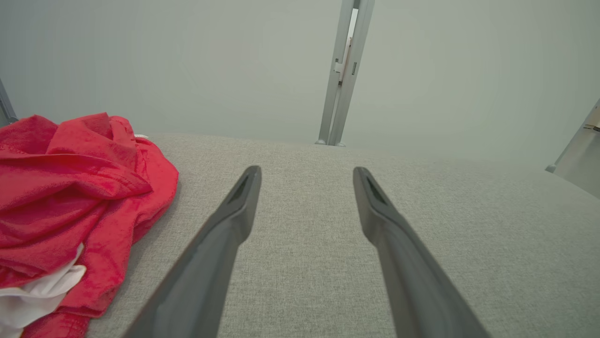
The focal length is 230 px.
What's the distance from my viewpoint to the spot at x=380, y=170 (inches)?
16 in

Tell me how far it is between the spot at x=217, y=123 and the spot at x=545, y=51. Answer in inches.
42 in

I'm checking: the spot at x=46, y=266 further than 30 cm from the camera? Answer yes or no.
no

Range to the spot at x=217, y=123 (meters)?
0.75 m

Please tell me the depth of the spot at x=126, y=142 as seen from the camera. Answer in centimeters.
28 cm

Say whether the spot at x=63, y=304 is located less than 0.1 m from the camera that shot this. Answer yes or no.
no

